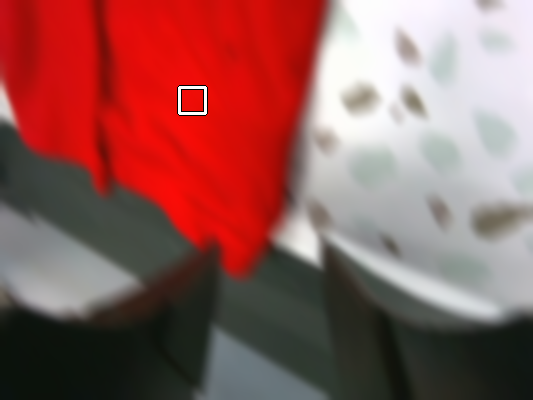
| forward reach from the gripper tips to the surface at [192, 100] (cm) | 5.7 |
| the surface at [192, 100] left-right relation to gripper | left |
